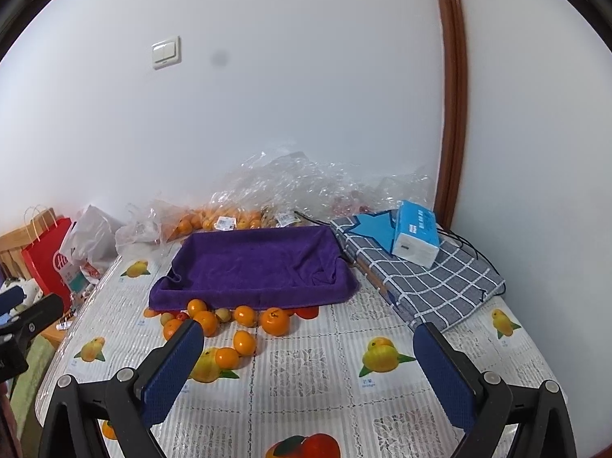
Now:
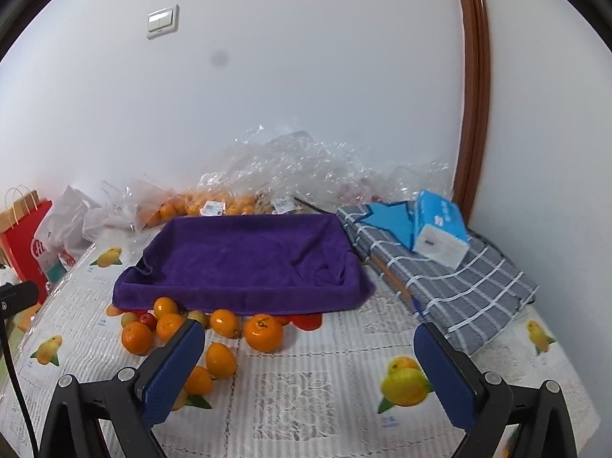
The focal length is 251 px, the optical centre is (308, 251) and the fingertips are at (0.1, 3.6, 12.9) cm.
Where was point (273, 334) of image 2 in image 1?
[283, 322]
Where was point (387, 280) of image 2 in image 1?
[370, 279]
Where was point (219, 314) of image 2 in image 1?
[241, 309]
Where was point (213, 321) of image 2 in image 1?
[236, 315]
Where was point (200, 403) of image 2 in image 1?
[230, 375]
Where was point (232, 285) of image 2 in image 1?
[248, 287]
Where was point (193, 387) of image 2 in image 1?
[225, 363]
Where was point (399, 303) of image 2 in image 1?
[379, 296]
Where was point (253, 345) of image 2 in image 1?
[268, 331]
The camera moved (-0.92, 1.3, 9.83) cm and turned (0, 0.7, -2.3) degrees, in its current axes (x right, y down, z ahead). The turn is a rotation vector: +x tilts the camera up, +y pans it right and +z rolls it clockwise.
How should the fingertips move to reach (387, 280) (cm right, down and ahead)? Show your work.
In image 1: (370, 279)
Lens distortion: too large to triangulate
Depth by eye ≈ 34.7 cm
Right of the camera ≈ 11.3 cm
Down from the camera ≈ 4.2 cm
Offset = (right, down, depth) - fingertips = (11.3, 4.2, 34.7) - (0.1, 3.6, 12.9) = (11.2, 0.6, 21.8) cm
Between the fingers? no
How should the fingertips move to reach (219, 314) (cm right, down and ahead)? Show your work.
In image 1: (241, 309)
Lens distortion: too large to triangulate
Depth by eye ≈ 26.7 cm
Right of the camera ≈ -10.1 cm
Down from the camera ≈ 7.2 cm
Offset = (right, down, depth) - fingertips = (-10.1, 7.2, 26.7) - (0.1, 3.6, 12.9) = (-10.2, 3.6, 13.8) cm
Between the fingers? no
